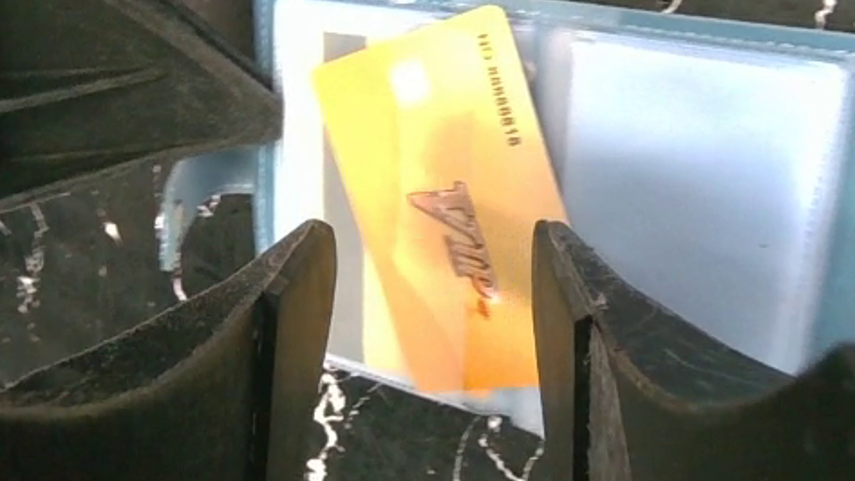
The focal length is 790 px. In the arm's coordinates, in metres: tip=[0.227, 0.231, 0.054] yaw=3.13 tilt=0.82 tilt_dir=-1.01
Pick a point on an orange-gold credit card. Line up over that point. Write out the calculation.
Orange-gold credit card: pixel (432, 132)
Going straight down, the gripper lands at: (499, 200)
Gap right in the picture ≈ -0.016 m
Gap up in the picture ≈ 0.014 m
Picture right, in the arm's axes = (cos(yaw), sin(yaw)) = (cos(3.13), sin(3.13)) = (-1.000, 0.012)
Picture up, in the arm's axes = (-sin(yaw), cos(yaw)) = (-0.012, -1.000)
Move = gap right × picture right + gap up × picture up = -0.016 × (-1.000, 0.012) + 0.014 × (-0.012, -1.000) = (0.016, -0.014) m
Target = tip + move = (0.227, 0.231) + (0.016, -0.014) = (0.243, 0.217) m
Length of the move = √(0.016² + (-0.014)²) = 0.021 m
Lined up already (within 0.02 m)? 0.021 ≥ 0.02, so no
